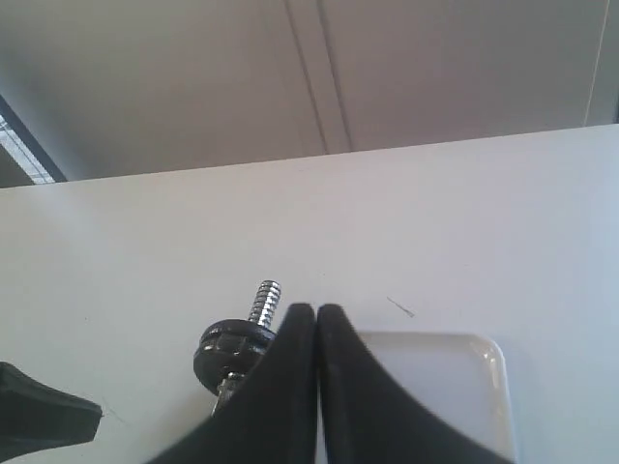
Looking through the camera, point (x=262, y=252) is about 626mm away.
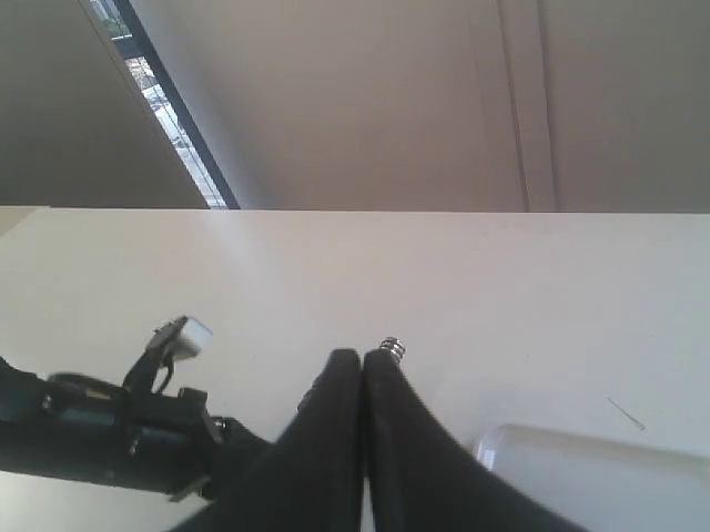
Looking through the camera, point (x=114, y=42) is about 1281mm away.
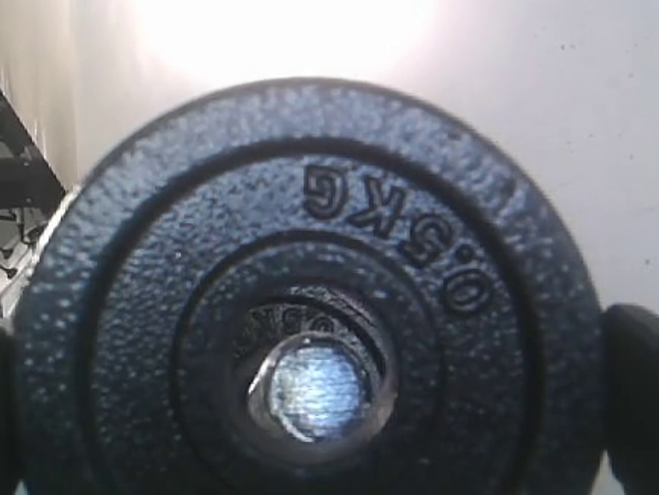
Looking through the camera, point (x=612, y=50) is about 240mm away.
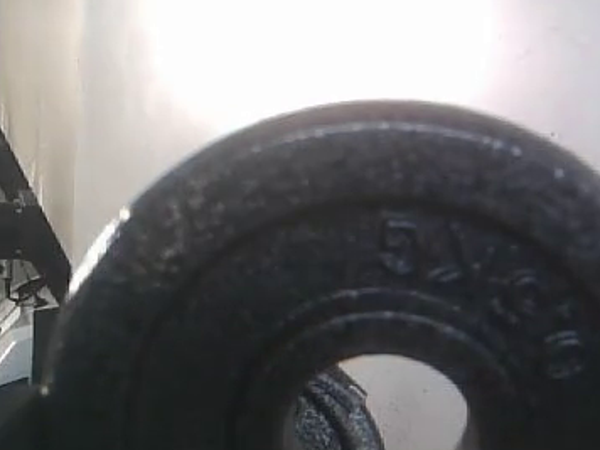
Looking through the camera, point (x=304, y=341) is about 92mm away.
